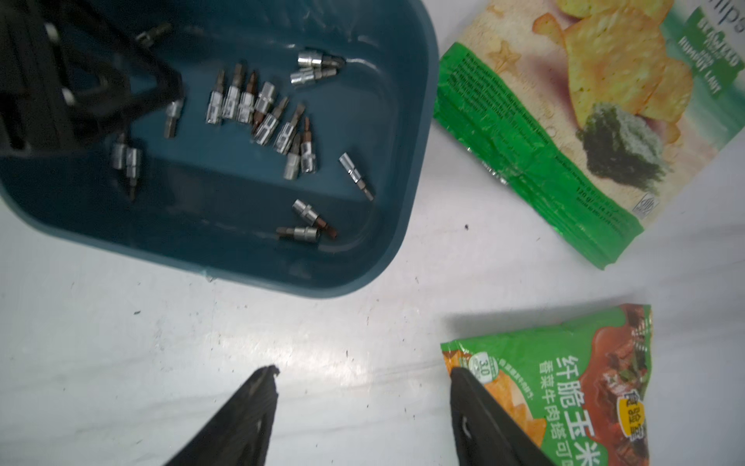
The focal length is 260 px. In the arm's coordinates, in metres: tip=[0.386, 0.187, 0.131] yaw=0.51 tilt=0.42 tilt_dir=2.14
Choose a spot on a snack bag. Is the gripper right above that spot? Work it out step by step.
Snack bag: at (565, 376)
Spot straight below the gripper: (370, 293)
Offset right in the image ≈ 0.141 m
Offset up in the image ≈ -0.048 m
Image right, in the arm's axes = (cos(yaw), sin(yaw)) = (cos(0.51), sin(0.51)) = (0.873, 0.488)
Image up, in the arm's axes = (-sin(yaw), cos(yaw)) = (-0.488, 0.873)
Move = offset right * image right + offset up * image up = 0.141 * (0.873, 0.488) + (-0.048) * (-0.488, 0.873) = (0.147, 0.027) m
Target = tip + move = (0.386, 0.187) + (0.147, 0.027) = (0.533, 0.214) m
Length of the move = sqrt(0.147^2 + 0.027^2) = 0.149 m
Lined up (within 0.02 m)? 0.149 >= 0.02, so no
